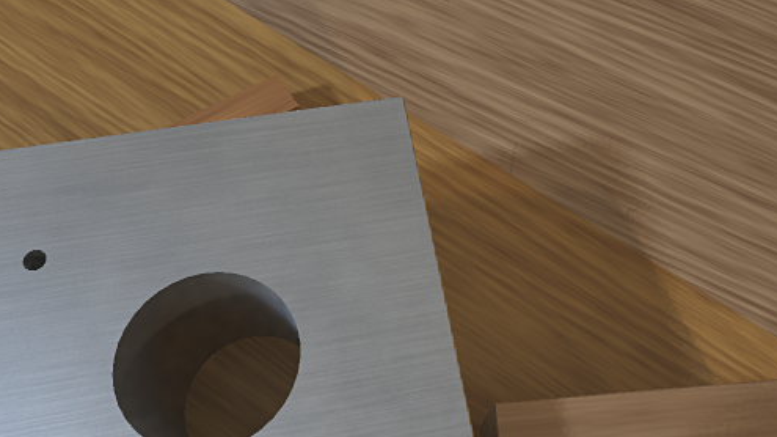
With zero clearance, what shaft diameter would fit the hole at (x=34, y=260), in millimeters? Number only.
7
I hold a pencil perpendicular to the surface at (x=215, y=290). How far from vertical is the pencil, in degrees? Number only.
90
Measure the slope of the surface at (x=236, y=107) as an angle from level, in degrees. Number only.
0
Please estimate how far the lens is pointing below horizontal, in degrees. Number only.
64
